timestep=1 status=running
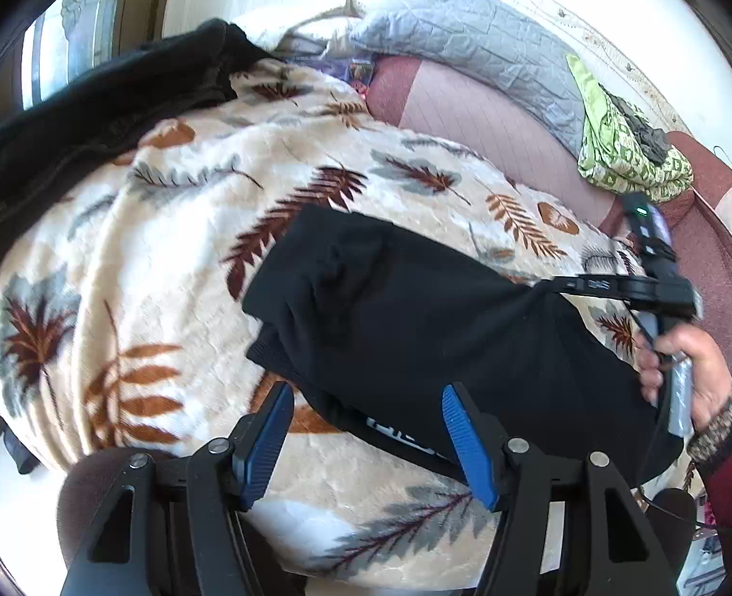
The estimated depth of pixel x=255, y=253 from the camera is 8.4 inches.
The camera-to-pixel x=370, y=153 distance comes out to 15.7 inches.
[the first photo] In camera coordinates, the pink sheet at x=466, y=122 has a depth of 21.6 inches.
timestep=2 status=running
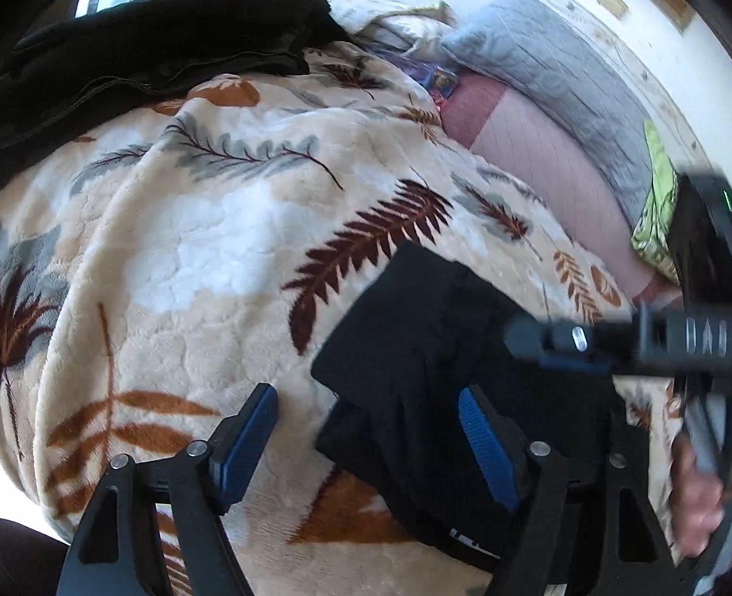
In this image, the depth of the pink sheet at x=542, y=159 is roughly 19.5 inches.
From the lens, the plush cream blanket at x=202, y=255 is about 5.2 inches away.
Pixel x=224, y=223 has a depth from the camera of 5.9 inches.
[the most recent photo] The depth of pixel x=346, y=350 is 5.4 inches.
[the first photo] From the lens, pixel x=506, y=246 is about 13.8 inches away.
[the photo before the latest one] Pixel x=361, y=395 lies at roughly 6.1 inches from the camera.
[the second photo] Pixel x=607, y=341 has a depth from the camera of 3.7 inches.
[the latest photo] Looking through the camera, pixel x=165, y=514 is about 2.8 inches away.
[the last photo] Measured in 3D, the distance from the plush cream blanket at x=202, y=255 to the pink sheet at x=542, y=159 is 25.2 inches.
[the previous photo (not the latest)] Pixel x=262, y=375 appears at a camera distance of 6.3 inches.
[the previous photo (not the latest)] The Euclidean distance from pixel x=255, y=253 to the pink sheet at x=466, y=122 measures 22.8 inches.
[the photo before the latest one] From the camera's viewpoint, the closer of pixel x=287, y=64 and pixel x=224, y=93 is pixel x=224, y=93.
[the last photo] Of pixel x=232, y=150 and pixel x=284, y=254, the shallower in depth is pixel x=284, y=254.
